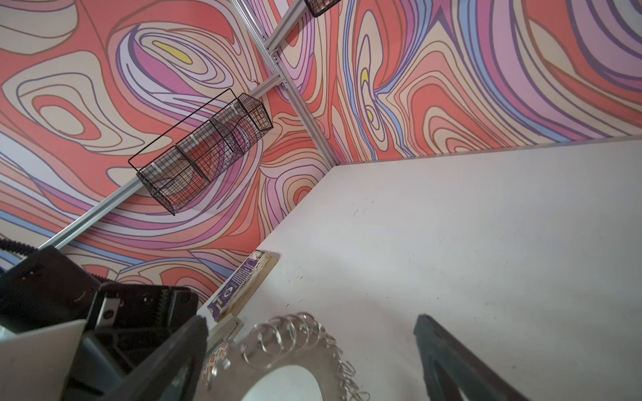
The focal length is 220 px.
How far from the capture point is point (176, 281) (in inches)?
27.44

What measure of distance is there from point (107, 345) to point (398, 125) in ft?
2.18

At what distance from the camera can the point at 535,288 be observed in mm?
257

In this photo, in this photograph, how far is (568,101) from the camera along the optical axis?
371 millimetres

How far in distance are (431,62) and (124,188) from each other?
0.79m

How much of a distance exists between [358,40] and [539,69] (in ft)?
1.17

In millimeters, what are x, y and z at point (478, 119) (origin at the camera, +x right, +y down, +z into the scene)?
(357, -158, 473)

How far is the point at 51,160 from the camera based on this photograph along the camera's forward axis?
53.3 cm

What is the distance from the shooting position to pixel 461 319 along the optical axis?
0.28 metres

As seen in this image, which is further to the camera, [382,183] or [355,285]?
[382,183]

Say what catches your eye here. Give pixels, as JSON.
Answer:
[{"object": "key ring", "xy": [243, 375]}]

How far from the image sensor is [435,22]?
42.6 centimetres

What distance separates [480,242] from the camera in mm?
334

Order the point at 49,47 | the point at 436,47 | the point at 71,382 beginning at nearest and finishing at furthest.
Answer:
the point at 71,382, the point at 436,47, the point at 49,47

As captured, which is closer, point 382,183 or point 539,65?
point 539,65

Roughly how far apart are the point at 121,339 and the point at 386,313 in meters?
0.31

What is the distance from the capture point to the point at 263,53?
772 mm

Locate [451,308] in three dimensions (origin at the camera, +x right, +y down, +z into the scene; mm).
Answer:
(184, 131, 291)
